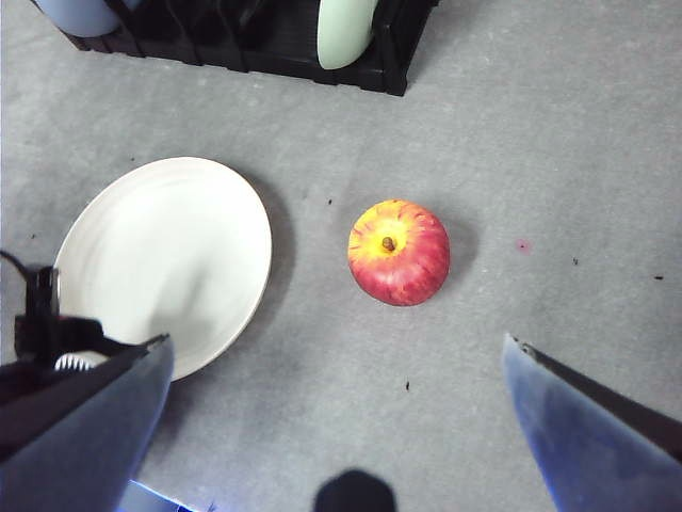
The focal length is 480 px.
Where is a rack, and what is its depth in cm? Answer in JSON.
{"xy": [256, 43], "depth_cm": 47.3}
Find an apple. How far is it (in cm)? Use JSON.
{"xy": [399, 253], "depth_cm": 31.3}
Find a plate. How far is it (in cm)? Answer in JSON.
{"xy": [171, 256], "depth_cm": 42.8}
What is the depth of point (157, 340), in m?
0.127
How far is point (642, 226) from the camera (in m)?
0.342
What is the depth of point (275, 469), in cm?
34.1
